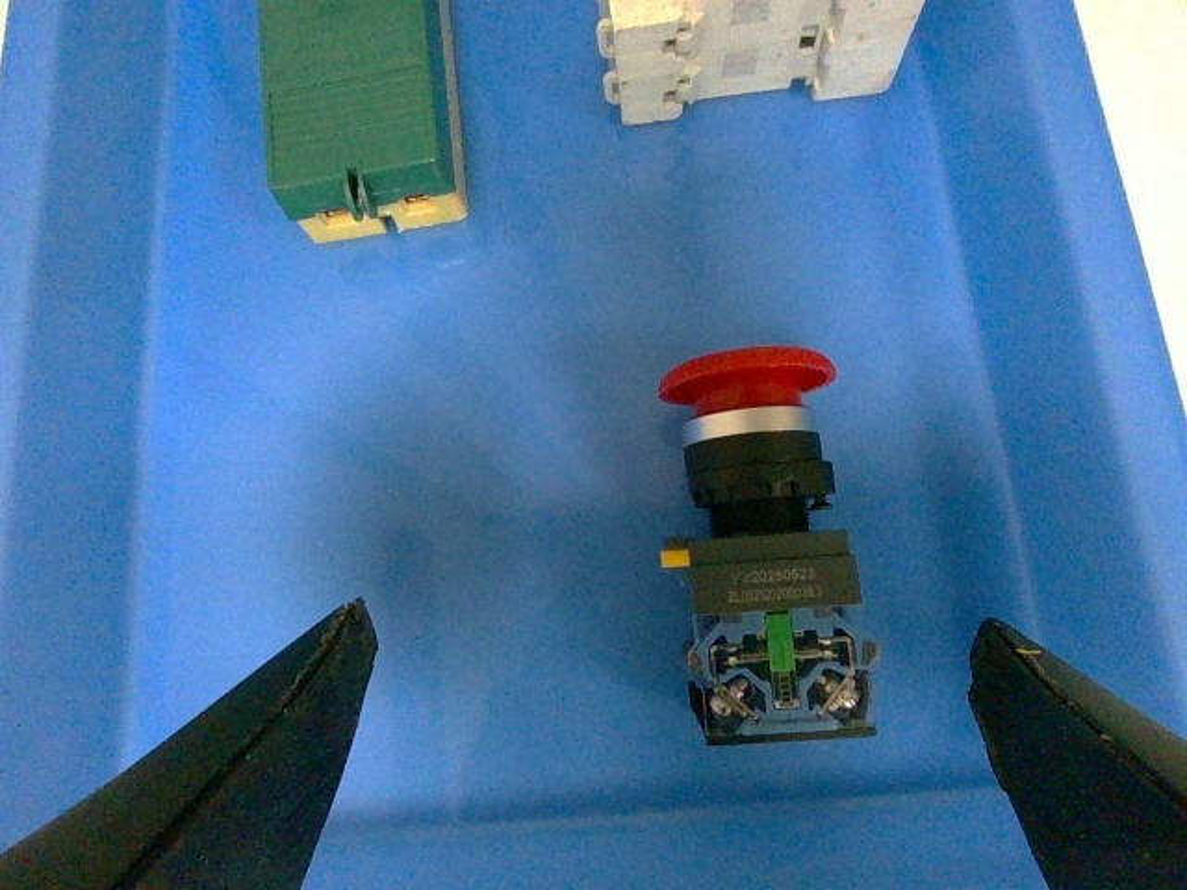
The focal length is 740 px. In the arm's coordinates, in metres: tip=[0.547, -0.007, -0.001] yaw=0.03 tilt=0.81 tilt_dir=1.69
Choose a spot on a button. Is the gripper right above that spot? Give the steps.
Button: at (770, 575)
Spot straight below the gripper: (654, 638)
Error right in the image ≈ 0.022 m
Error up in the image ≈ 0.010 m
Image right, in the arm's axes = (cos(yaw), sin(yaw)) = (cos(0.03), sin(0.03)) = (1.000, 0.030)
Image up, in the arm's axes = (-sin(yaw), cos(yaw)) = (-0.030, 1.000)
Move = error right * image right + error up * image up = 0.022 * (1.000, 0.030) + 0.010 * (-0.030, 1.000) = (0.022, 0.011) m
New position = tip + move = (0.547, -0.007) + (0.022, 0.011) = (0.569, 0.004) m
Length of the move = sqrt(0.022^2 + 0.011^2) = 0.025 m
Lined up (within 0.02 m)? 0.025 >= 0.02, so no
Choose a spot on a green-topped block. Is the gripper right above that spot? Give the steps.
Green-topped block: at (358, 112)
Spot straight below the gripper: (654, 638)
Error right in the image ≈ -0.071 m
Error up in the image ≈ 0.121 m
Image right, in the arm's axes = (cos(yaw), sin(yaw)) = (cos(0.03), sin(0.03)) = (1.000, 0.030)
Image up, in the arm's axes = (-sin(yaw), cos(yaw)) = (-0.030, 1.000)
Move = error right * image right + error up * image up = -0.071 * (1.000, 0.030) + 0.121 * (-0.030, 1.000) = (-0.075, 0.119) m
New position = tip + move = (0.547, -0.007) + (-0.075, 0.119) = (0.472, 0.112) m
Length of the move = sqrt((-0.075)^2 + 0.119^2) = 0.141 m
Lined up (within 0.02 m)? 0.141 >= 0.02, so no
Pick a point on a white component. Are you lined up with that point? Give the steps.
White component: at (757, 52)
Spot straight below the gripper: (654, 638)
Error right in the image ≈ 0.026 m
Error up in the image ≈ 0.142 m
Image right, in the arm's axes = (cos(yaw), sin(yaw)) = (cos(0.03), sin(0.03)) = (1.000, 0.030)
Image up, in the arm's axes = (-sin(yaw), cos(yaw)) = (-0.030, 1.000)
Move = error right * image right + error up * image up = 0.026 * (1.000, 0.030) + 0.142 * (-0.030, 1.000) = (0.022, 0.143) m
New position = tip + move = (0.547, -0.007) + (0.022, 0.143) = (0.569, 0.136) m
Length of the move = sqrt(0.022^2 + 0.143^2) = 0.145 m
Lined up (within 0.02 m)? 0.145 >= 0.02, so no
